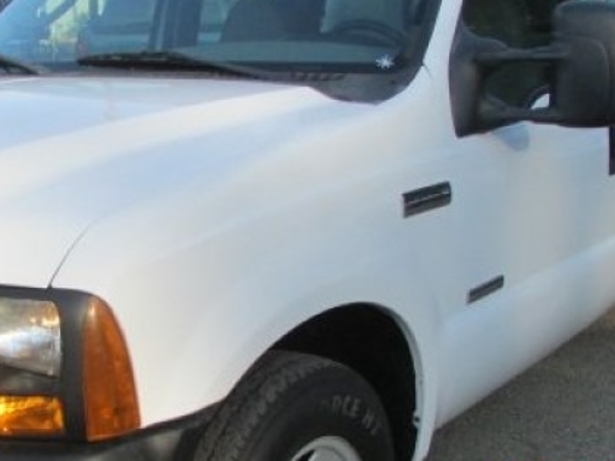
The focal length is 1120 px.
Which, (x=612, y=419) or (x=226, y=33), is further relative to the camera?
(x=612, y=419)

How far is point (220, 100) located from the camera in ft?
8.64

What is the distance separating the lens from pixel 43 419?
6.17 feet

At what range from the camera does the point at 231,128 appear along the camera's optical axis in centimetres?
245

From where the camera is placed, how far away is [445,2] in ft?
10.0

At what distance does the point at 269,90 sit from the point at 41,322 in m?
1.08

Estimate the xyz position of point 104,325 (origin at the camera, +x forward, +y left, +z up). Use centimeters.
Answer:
(187, 34, -16)

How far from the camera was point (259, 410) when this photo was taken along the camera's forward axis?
2215 millimetres

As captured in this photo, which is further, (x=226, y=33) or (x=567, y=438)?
(x=567, y=438)

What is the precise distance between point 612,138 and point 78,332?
101 inches

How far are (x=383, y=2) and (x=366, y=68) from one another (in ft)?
0.93

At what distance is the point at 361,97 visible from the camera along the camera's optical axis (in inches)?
110

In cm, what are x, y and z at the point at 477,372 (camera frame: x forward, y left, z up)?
(322, -48, -40)

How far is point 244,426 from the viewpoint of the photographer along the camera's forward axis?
2.18m

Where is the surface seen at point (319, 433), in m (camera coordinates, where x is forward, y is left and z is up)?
(2.40, -0.02, -0.44)

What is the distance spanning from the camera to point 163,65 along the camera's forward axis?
3.13m

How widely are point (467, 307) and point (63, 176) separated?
1381mm

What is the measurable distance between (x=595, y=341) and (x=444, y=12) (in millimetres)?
2988

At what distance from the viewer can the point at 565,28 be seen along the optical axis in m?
2.90

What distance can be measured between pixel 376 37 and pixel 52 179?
4.09 feet
